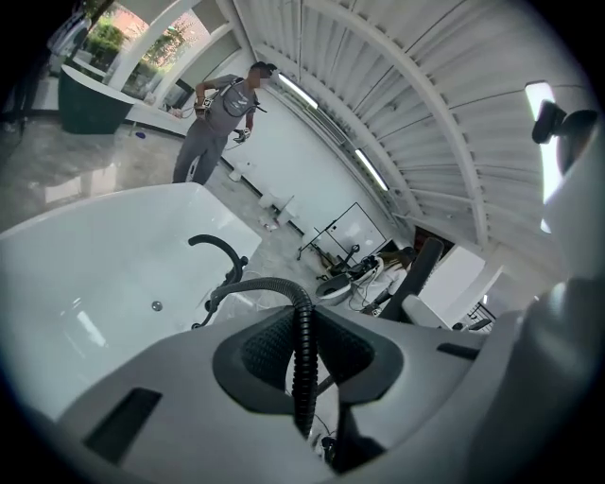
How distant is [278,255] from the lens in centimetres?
251.5

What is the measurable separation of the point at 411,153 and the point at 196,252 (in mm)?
3232

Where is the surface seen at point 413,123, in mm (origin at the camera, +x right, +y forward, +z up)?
(1532, 1344, 1574)

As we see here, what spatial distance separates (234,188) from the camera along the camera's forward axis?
10.312 ft

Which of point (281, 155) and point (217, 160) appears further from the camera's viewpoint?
point (281, 155)

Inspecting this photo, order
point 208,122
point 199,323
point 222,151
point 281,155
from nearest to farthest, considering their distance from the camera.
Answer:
point 199,323 < point 208,122 < point 222,151 < point 281,155

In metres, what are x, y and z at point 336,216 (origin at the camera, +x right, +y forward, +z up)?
(1.072, 4.434, 0.651)

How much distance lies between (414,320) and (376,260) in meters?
1.504

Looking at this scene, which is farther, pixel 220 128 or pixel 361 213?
pixel 361 213

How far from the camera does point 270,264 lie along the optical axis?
213.4 centimetres

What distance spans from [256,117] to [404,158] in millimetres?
3981

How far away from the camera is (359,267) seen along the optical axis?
1649mm

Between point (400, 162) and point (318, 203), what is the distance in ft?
8.242

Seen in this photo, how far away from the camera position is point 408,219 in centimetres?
334.2

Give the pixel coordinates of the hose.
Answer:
(301,331)

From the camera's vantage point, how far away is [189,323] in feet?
1.252

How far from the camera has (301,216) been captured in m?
4.448

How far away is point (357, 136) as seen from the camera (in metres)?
2.788
